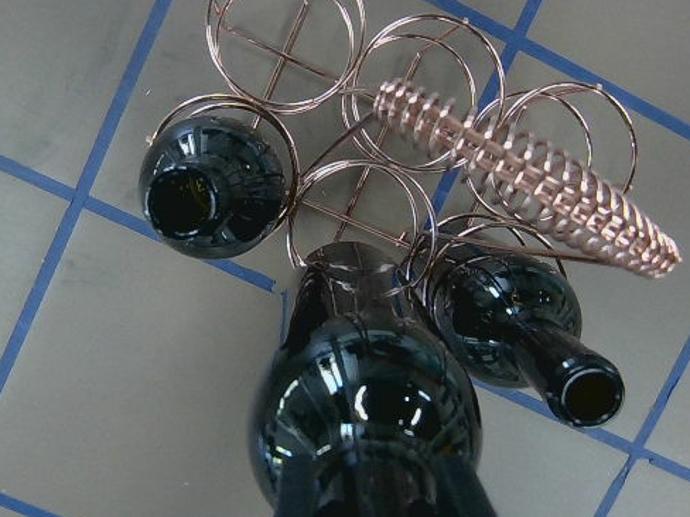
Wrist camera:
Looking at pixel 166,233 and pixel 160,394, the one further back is pixel 160,394.
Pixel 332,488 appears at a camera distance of 15.3 cm.
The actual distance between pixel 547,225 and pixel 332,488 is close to 8.6 cm.
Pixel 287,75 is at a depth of 46.4 cm.
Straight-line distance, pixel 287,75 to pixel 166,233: 26.7 cm.
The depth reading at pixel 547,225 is 17.2 cm.
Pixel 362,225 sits 48.2 cm from the camera.
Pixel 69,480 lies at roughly 49.9 cm from the camera.
